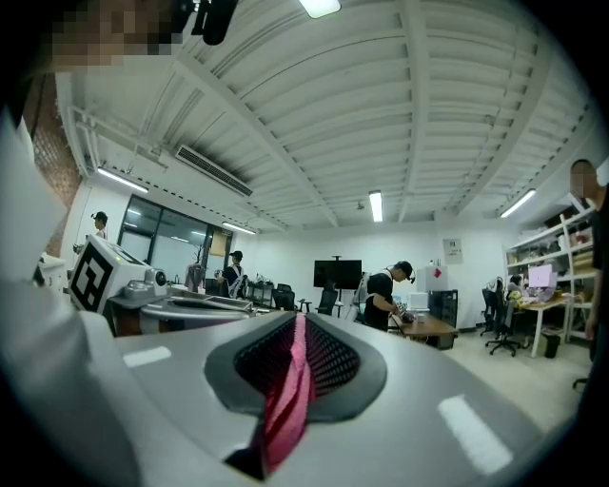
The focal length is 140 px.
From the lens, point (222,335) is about 5.6 cm away.
